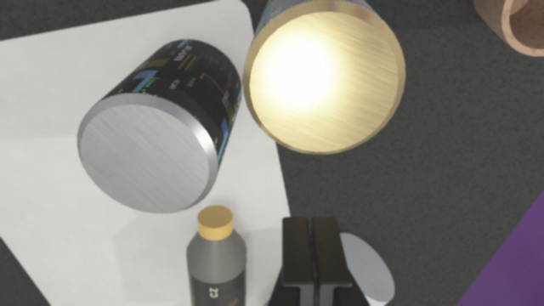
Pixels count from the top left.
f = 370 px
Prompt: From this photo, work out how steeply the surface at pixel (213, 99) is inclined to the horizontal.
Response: 90°

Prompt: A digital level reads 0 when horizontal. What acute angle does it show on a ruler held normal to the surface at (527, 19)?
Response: 9°

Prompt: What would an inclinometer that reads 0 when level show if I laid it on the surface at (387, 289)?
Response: 90°

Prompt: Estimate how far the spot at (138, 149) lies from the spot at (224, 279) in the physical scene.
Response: 6.9 inches

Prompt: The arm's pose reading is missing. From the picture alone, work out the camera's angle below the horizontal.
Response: 59°

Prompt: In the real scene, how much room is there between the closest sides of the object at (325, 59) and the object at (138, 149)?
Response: 0.9 inches

